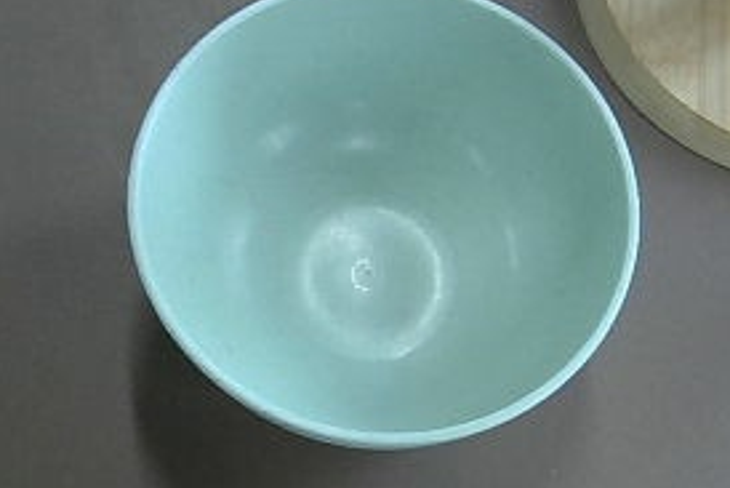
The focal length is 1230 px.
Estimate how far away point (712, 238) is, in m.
0.386
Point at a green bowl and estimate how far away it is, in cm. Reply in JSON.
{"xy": [387, 190], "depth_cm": 36.7}
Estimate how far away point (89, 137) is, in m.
0.384
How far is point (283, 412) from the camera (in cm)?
30.3
